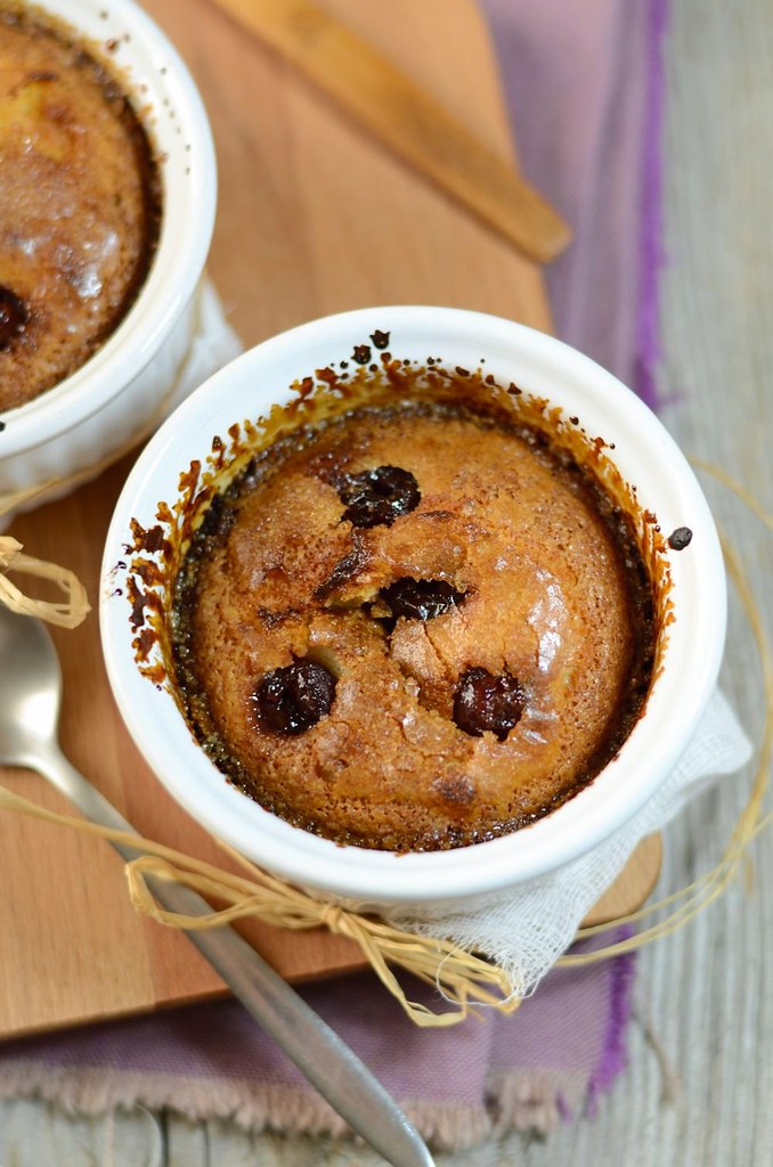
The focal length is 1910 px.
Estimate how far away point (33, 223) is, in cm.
31.6
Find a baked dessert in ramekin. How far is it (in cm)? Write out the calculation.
Location: (396, 611)
Edges: (106, 578), (723, 625)
Size in the image = √((723 − 106)² + (625 − 578)²) = 619 px
Actual size ≈ 9.6 cm
Distance from the camera = focal length × actual size / size in the image = 1910 × 9.6 / 619 = 29.6 cm
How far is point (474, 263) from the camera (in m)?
0.365
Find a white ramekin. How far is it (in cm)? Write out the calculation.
Location: (633, 466)
Edges: (227, 839), (624, 386)
Size in the image = √((624 − 227)² + (839 − 386)²) = 602 px
Actual size ≈ 9.1 cm
Distance from the camera = focal length × actual size / size in the image = 1910 × 9.1 / 602 = 28.9 cm
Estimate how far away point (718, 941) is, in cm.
37.5
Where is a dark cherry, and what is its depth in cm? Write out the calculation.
Location: (421, 597)
Edges: (381, 596), (464, 597)
Size in the image = √((464 − 381)² + (597 − 596)²) = 83 px
Actual size ≈ 1.3 cm
Distance from the camera = focal length × actual size / size in the image = 1910 × 1.3 / 83 = 29.9 cm
